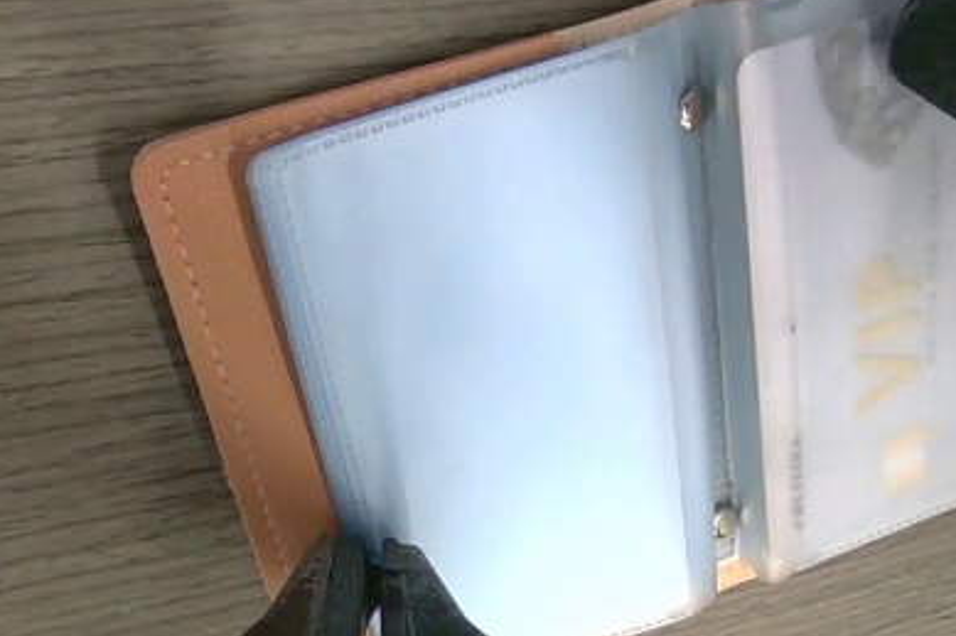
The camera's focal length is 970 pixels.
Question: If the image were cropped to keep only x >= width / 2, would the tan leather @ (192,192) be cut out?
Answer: yes

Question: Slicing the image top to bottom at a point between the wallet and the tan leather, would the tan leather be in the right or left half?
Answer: left

